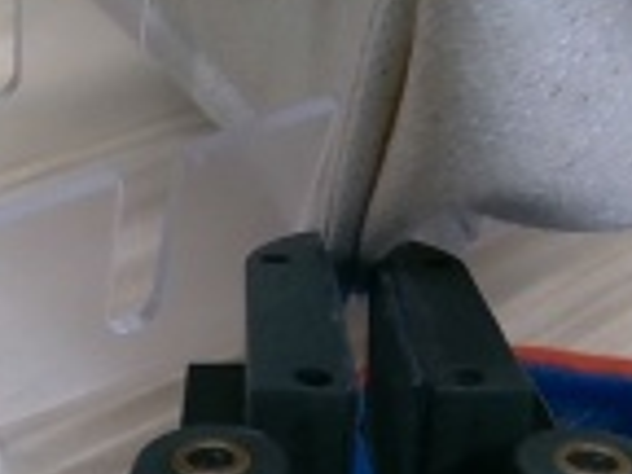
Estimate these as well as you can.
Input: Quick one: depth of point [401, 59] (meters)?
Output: About 0.103 m.
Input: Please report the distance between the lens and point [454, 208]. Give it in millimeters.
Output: Around 112 mm.
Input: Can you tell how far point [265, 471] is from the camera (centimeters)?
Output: It's about 7.2 cm away.
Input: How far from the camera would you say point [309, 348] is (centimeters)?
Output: Its depth is about 9.0 cm.
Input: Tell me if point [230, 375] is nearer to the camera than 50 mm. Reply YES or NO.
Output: NO.
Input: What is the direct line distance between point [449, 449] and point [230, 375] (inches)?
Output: About 1.0 in.
